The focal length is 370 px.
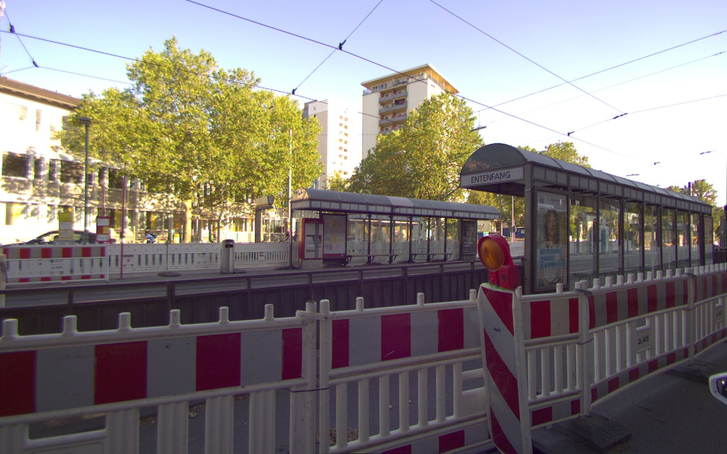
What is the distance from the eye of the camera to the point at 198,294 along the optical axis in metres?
8.85

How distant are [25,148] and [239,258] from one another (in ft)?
93.6

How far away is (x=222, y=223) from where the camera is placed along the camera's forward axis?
155 feet

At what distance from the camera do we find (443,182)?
47.0 metres

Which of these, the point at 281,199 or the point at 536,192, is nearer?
the point at 536,192

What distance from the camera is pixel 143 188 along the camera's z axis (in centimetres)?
3817

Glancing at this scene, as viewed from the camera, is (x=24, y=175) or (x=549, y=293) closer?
(x=549, y=293)

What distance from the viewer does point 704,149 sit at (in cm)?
1935

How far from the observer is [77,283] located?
301 cm

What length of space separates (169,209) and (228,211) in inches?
314

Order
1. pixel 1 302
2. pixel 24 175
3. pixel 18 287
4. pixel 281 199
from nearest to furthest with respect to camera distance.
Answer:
1. pixel 18 287
2. pixel 1 302
3. pixel 24 175
4. pixel 281 199

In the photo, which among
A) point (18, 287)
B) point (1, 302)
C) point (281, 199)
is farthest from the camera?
point (281, 199)

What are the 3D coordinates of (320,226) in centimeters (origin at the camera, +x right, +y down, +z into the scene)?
(-184, -14, 1509)

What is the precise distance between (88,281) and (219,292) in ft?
20.5

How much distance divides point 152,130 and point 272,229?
2862 cm

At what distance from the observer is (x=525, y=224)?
6.83 m

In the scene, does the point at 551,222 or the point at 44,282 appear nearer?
the point at 44,282

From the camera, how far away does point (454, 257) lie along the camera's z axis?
20.9 metres

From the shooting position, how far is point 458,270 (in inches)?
597

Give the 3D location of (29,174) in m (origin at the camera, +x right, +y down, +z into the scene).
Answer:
(-27.20, -4.30, 30.09)

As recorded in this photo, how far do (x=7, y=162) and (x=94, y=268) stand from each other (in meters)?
29.9

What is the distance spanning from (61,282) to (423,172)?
4596 cm

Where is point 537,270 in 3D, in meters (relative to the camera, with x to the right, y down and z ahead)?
(3.19, 0.73, 6.96)
